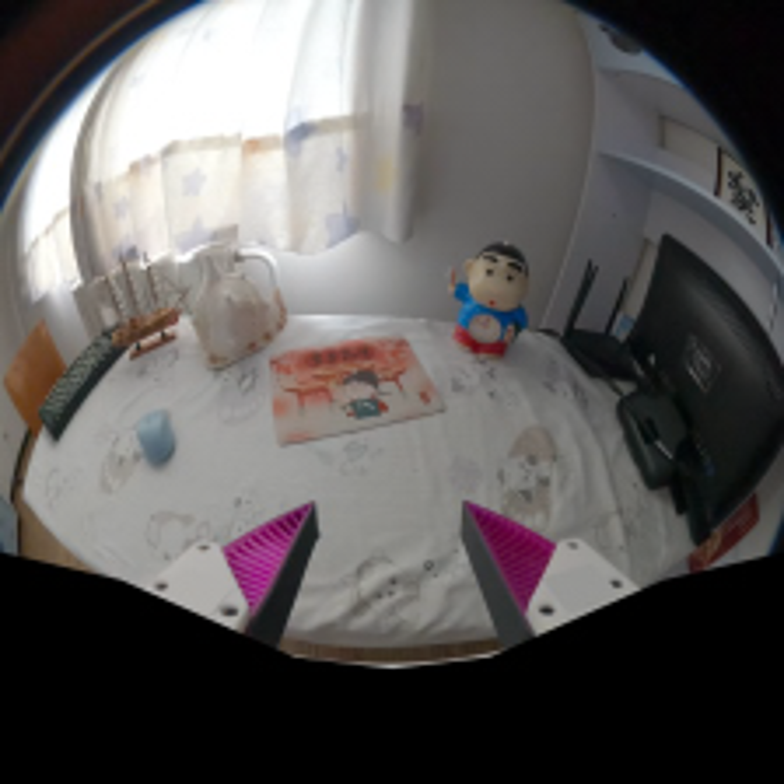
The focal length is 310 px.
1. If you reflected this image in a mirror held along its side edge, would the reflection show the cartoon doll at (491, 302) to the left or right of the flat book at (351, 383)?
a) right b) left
b
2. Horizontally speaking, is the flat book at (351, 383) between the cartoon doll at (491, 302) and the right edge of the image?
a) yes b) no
b
